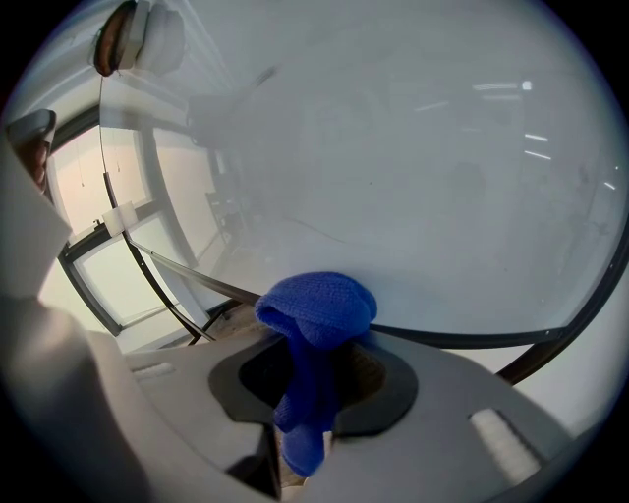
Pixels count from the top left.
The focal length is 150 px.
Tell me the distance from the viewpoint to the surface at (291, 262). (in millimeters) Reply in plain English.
Roughly 104 millimetres from the viewpoint.
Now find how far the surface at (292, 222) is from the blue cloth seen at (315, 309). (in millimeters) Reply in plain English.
Roughly 53 millimetres.
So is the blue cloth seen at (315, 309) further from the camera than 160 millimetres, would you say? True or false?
False
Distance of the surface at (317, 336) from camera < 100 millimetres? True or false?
True
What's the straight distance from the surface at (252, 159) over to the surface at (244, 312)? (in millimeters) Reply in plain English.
It comes to 1260 millimetres.
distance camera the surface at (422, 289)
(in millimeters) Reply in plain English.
Around 79 millimetres.
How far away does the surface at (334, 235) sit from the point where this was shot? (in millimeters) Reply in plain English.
It's about 83 millimetres away.
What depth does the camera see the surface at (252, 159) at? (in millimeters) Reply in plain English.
Depth: 76 millimetres.
